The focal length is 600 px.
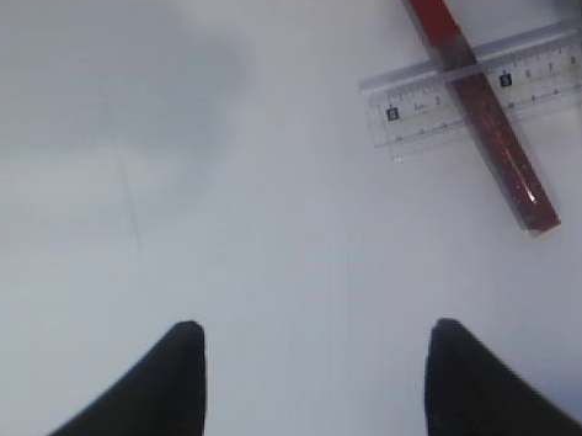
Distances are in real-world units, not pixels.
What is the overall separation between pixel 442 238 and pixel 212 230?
0.106 metres

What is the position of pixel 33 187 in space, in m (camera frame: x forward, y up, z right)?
(0.264, 0.013, -0.110)

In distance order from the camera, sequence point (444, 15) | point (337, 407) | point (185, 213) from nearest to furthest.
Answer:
point (444, 15)
point (185, 213)
point (337, 407)

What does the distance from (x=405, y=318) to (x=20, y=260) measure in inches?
6.89

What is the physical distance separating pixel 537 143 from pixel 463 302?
81 mm

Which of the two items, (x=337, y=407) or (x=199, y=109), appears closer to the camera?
(x=199, y=109)

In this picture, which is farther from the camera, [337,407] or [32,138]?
[337,407]

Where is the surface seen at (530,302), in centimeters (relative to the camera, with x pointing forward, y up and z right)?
(28.9, -4.0, 11.5)

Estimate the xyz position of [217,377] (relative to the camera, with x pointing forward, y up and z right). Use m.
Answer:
(0.286, -0.074, -0.034)

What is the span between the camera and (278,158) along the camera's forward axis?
10.54 inches

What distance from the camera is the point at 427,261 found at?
28.1cm

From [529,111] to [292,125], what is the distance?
0.347 ft

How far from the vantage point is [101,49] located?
0.254 m

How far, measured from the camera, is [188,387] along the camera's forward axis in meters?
0.105

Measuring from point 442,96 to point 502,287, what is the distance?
0.097 metres

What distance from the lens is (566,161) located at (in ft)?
0.907

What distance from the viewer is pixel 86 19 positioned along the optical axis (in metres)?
0.251

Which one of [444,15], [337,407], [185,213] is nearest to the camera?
[444,15]

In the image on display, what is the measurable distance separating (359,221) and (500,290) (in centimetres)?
7.6

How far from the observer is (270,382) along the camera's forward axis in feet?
0.945

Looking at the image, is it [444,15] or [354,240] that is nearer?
[444,15]

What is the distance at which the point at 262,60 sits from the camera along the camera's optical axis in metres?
0.259

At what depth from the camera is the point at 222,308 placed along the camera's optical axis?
280mm
